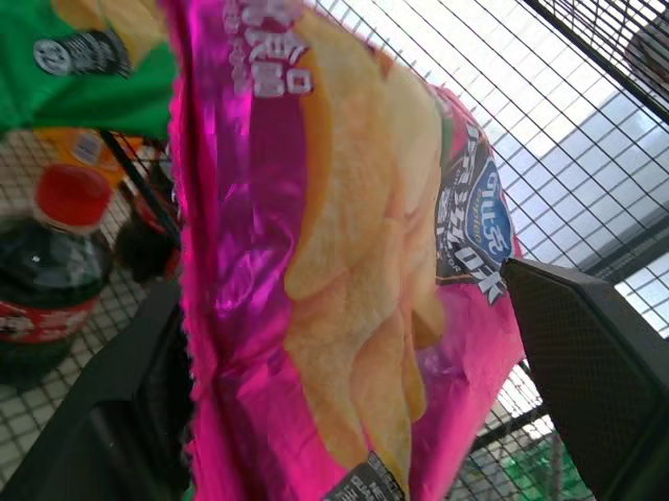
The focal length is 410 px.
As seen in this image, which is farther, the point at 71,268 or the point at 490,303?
the point at 71,268

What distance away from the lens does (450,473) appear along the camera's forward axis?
10.0cm

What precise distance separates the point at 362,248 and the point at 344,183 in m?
0.01

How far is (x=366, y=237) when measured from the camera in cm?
7.9

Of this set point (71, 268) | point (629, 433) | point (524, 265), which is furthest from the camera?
point (71, 268)

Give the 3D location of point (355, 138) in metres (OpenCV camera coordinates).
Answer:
(0.005, -0.021, 0.075)

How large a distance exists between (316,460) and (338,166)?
0.166ft

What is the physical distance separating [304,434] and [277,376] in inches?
0.44

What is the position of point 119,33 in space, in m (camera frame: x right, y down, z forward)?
(-0.081, -0.083, 0.154)

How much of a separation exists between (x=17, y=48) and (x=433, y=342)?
15.7 centimetres

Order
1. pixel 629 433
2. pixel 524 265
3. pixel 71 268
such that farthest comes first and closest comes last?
pixel 71 268
pixel 524 265
pixel 629 433

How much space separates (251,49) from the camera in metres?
0.06

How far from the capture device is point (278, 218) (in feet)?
0.22

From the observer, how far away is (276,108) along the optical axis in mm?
66

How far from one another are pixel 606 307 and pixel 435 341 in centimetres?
4.2

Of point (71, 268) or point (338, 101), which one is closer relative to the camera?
point (338, 101)

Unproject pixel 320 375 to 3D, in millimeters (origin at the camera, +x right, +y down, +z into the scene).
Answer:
(-2, 22, 71)

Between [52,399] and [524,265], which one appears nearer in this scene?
[524,265]

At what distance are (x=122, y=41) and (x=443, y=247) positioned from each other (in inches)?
5.54

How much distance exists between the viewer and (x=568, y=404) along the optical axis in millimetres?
75

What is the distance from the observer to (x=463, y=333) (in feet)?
0.37

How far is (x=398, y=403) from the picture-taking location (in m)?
0.09

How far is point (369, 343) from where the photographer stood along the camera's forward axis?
0.08 metres
